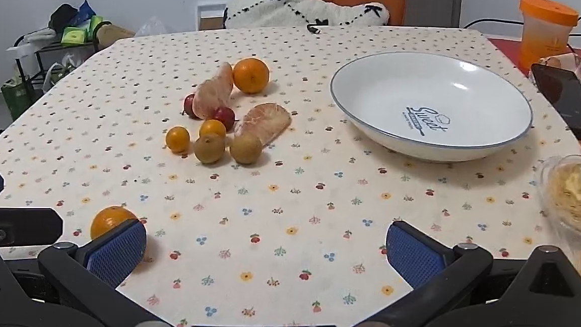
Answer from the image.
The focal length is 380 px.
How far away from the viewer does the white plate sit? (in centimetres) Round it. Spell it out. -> Thirty-eight centimetres.
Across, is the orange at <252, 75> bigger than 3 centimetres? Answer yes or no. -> Yes.
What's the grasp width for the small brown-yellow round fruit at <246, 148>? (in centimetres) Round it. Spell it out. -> Three centimetres.
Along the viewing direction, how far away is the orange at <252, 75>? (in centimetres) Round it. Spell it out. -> Forty-three centimetres.
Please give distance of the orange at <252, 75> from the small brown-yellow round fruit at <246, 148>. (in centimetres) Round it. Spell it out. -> Thirteen centimetres.
